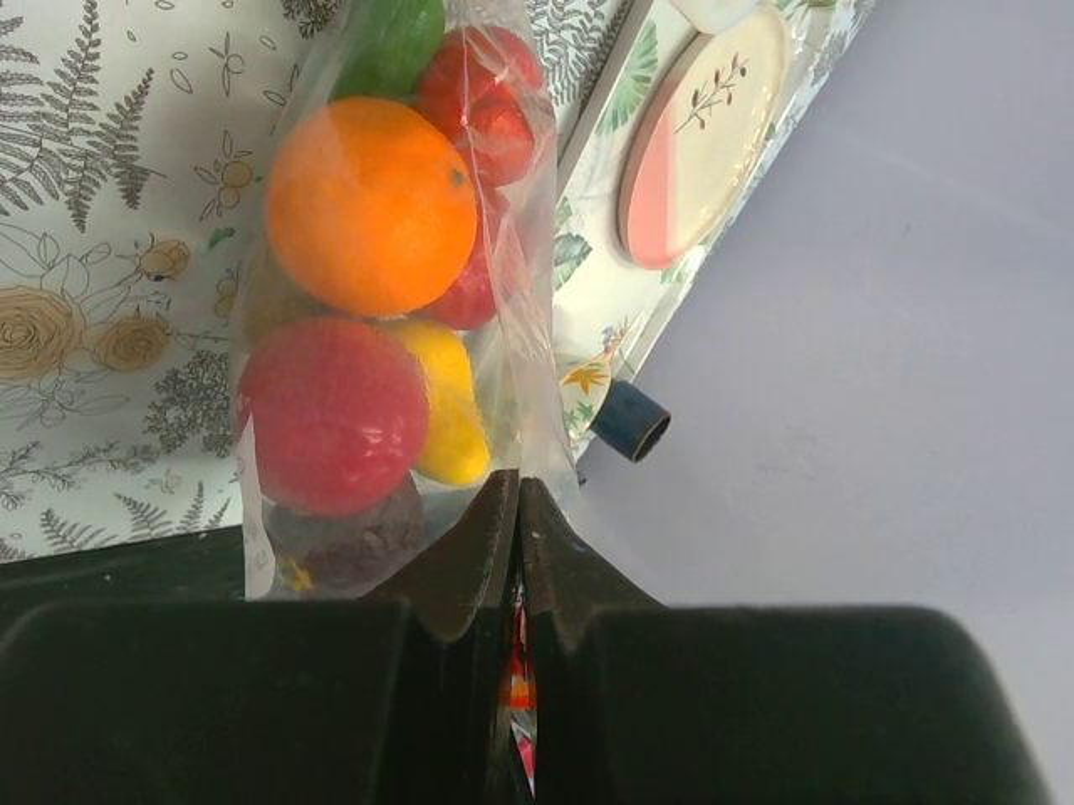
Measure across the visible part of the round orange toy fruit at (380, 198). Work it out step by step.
True size ≈ 6.8 cm
Opposite edges: (301, 286), (440, 133)
Size in the image = √((440 - 301)² + (286 - 133)²) = 207 px
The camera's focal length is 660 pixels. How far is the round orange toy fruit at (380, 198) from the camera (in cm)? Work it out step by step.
Depth = focal length · true size / size in the image = 660 · 6.8 / 207 = 21.7 cm
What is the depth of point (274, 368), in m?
0.210
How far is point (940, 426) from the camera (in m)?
0.683
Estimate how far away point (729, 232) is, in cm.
77.7
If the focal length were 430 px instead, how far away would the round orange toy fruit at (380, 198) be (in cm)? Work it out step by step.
Depth = focal length · true size / size in the image = 430 · 6.8 / 207 = 14.1 cm
